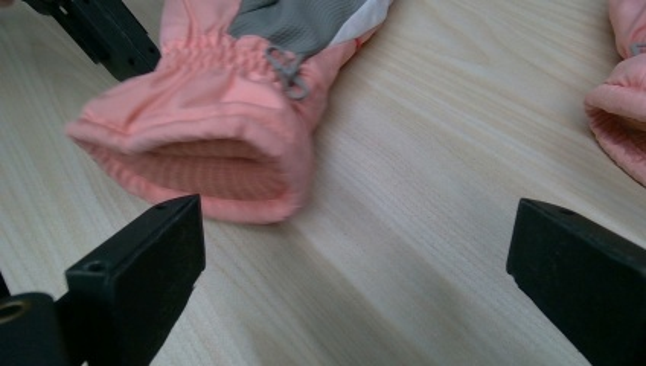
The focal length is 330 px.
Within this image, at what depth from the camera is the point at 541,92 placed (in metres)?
0.16

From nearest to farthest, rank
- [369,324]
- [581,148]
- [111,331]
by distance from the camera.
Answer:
1. [111,331]
2. [369,324]
3. [581,148]

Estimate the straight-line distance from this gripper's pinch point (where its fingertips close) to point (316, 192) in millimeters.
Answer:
39

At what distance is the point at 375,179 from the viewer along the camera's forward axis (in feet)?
0.49

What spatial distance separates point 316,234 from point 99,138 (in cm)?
9.0

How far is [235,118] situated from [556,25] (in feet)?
0.60

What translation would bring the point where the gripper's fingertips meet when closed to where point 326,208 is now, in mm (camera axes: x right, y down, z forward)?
(-7, 5, 33)

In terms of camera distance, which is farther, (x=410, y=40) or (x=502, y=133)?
(x=410, y=40)

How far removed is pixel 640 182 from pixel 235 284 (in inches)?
6.70

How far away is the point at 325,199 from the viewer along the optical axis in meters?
0.15

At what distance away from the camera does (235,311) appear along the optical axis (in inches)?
5.11

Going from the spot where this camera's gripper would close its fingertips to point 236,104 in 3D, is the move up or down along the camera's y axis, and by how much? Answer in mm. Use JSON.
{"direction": "up", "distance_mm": 34}

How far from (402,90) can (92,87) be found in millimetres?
180

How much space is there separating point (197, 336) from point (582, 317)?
122 millimetres

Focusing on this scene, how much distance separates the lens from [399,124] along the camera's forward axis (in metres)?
0.16

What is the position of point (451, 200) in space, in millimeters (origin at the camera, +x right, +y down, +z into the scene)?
(55, 8, 141)

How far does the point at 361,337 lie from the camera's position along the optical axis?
121 millimetres

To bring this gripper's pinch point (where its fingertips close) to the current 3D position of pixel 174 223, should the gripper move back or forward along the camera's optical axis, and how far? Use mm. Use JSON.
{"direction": "back", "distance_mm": 38}

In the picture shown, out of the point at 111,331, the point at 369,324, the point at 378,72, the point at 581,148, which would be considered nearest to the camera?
the point at 111,331

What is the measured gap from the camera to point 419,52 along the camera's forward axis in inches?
7.09

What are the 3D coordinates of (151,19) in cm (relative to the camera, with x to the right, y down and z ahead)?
(-11.3, -10.8, 21.8)

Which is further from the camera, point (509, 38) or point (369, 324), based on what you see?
point (509, 38)

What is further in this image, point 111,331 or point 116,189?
point 116,189

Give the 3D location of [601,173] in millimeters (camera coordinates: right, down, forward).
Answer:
(118, -4, 139)

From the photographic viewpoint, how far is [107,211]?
0.512 feet

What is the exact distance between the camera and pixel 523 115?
0.16 m

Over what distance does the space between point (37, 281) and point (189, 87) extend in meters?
0.11
